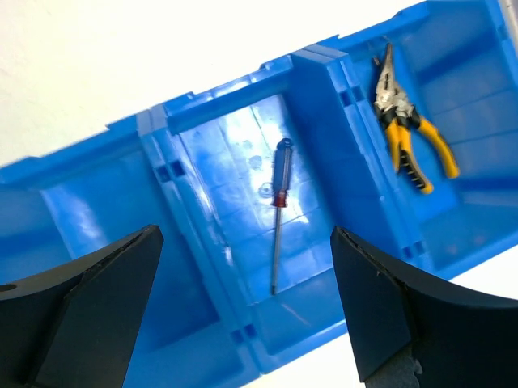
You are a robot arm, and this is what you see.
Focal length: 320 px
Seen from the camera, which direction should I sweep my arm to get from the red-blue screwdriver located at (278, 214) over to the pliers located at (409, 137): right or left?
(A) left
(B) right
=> B
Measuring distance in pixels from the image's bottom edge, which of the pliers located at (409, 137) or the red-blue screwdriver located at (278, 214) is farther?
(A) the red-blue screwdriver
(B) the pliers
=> B
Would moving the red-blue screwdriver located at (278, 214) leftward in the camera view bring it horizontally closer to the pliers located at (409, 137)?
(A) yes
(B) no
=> B
